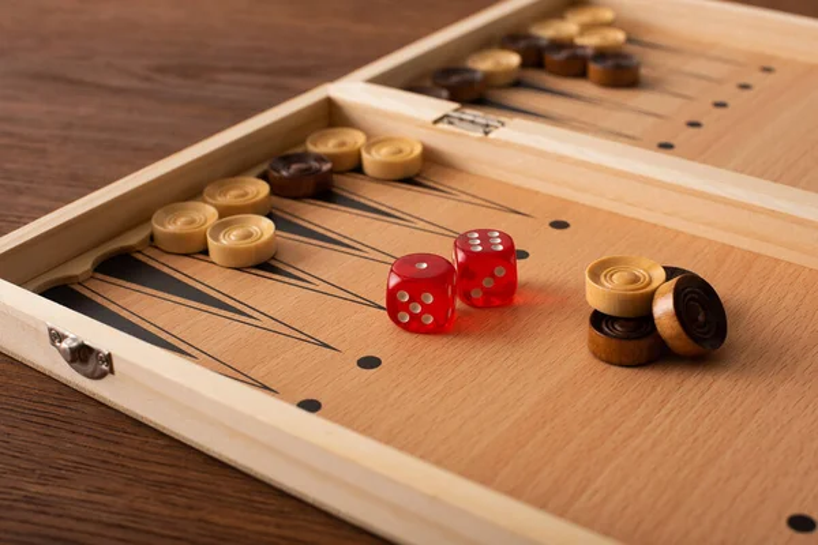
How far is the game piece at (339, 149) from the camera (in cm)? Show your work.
Edges: (304, 143), (365, 143)
Real size ~ 2.1 cm
Apparent size = 365 - 304 = 61 px
Focal length ~ 1950 px
Depth = focal length * real size / apparent size = 1950 * 2.1 / 61 = 67.1 cm
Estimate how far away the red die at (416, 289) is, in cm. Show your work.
Edges: (420, 252), (420, 333)
Real size ~ 2.3 cm
Apparent size = 333 - 252 = 81 px
Depth = focal length * real size / apparent size = 1950 * 2.3 / 81 = 55.4 cm
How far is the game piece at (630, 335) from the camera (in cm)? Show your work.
Edges: (587, 342), (663, 342)
Real size ~ 2.1 cm
Apparent size = 663 - 587 = 76 px
Depth = focal length * real size / apparent size = 1950 * 2.1 / 76 = 53.9 cm
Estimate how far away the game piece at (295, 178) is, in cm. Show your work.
Edges: (265, 175), (333, 175)
Real size ~ 2.2 cm
Apparent size = 333 - 265 = 68 px
Depth = focal length * real size / apparent size = 1950 * 2.2 / 68 = 63.1 cm
